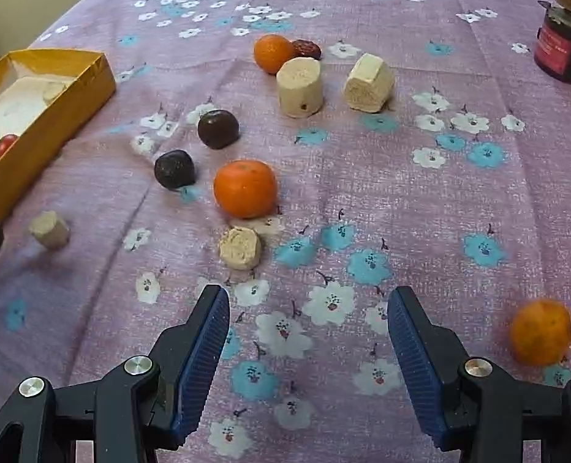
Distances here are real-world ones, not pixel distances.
Distance (pixel column 402, row 207, pixel column 123, row 306): 7 in
camera-to-pixel column 185, row 351 distance: 3 in
farther item, pixel column 138, row 341 vs pixel column 418, row 348: Pixel column 138, row 341
